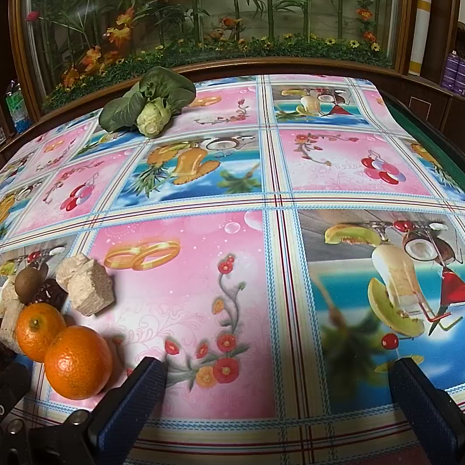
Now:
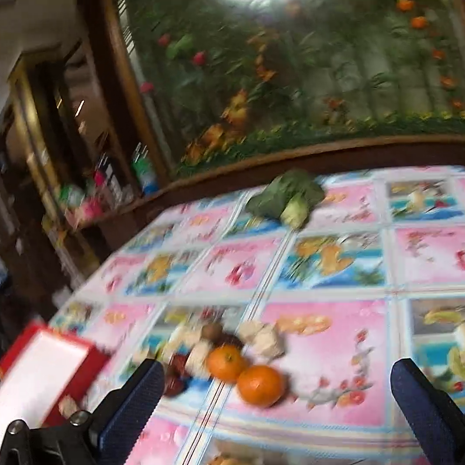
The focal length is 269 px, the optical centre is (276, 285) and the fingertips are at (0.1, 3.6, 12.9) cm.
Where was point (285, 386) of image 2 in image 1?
[115, 360]
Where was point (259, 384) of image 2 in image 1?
[70, 362]
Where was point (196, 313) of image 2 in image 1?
[24, 258]
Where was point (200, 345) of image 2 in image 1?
[10, 306]
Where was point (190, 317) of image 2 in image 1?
[18, 264]
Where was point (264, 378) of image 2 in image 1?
[76, 351]
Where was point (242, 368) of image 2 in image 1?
[53, 337]
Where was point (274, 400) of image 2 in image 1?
[100, 385]
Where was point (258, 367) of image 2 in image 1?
[68, 333]
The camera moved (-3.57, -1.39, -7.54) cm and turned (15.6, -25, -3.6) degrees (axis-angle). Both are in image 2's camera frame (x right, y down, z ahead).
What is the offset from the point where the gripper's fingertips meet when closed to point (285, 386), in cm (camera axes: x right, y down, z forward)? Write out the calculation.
Same point in image 1: (115, 360)
Lens distortion: too large to triangulate
Estimated depth ~ 19.7 cm
Right of the camera ~ 0.7 cm
Down from the camera ~ 7.8 cm
Offset = (right, down, depth) - fingertips = (0.7, 7.8, 19.7) - (0.1, 3.6, 12.9) = (0.6, 4.2, 6.8) cm
Between the fingers? no
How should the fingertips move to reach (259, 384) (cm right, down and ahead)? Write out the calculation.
Same point in image 1: (70, 362)
Lens distortion: too large to triangulate
Estimated depth ~ 17.3 cm
Right of the camera ~ -1.1 cm
Down from the camera ~ 6.7 cm
Offset = (right, down, depth) - fingertips = (-1.1, 6.7, 17.3) - (0.1, 3.6, 12.9) = (-1.2, 3.1, 4.4) cm
Between the fingers? no
